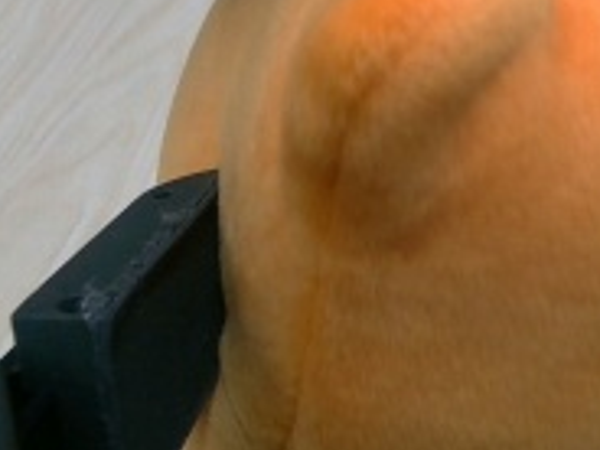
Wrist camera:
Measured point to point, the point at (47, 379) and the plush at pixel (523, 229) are 0.044 m apart.
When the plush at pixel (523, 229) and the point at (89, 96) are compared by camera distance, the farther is the point at (89, 96).
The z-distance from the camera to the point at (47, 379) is 0.069 m.
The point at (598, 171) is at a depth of 0.061 m.
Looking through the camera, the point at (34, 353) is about 0.068 m away.
